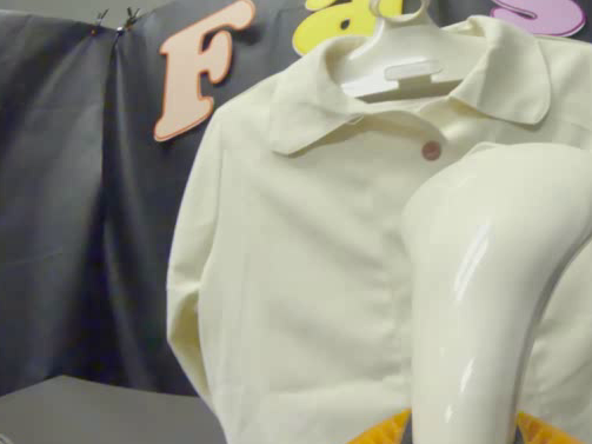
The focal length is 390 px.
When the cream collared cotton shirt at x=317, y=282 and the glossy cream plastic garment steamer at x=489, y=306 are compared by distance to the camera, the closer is the glossy cream plastic garment steamer.
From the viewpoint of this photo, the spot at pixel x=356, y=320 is 25.9 centimetres away.
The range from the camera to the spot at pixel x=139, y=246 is 79.9 centimetres.
